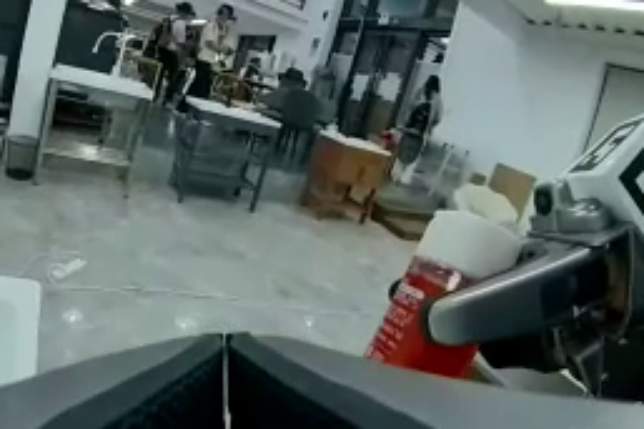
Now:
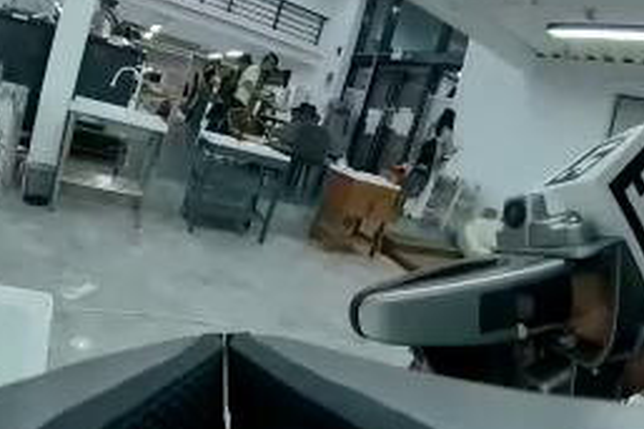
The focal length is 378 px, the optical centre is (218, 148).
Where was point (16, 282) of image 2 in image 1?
[0, 266]
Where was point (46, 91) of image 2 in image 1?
[24, 60]
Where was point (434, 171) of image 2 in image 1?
[425, 137]
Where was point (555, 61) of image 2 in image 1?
[545, 28]
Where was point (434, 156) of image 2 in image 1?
[426, 122]
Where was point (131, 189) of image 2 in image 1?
[117, 159]
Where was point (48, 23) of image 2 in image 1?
out of view
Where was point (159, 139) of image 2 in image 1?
[144, 106]
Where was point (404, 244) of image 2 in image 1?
[394, 210]
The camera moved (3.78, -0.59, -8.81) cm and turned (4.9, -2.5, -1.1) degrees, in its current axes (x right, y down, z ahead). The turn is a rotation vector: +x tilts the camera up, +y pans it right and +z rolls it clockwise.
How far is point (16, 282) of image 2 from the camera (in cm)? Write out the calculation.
Same point in image 1: (0, 266)
Lens distortion: too large to triangulate
Depth: about 164.4 cm
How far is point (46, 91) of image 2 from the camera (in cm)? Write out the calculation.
Same point in image 1: (24, 60)
Lens distortion: too large to triangulate
Depth: about 261.5 cm
